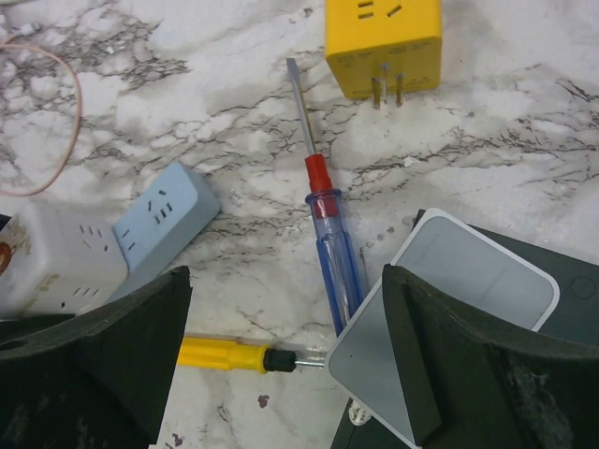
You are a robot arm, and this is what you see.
The plug located at 384,42 is the target; the vertical direction the screwdriver located at 333,242 needs to travel in the image is up.
Direction to move the gripper sideways, away from the screwdriver located at 333,242: left.
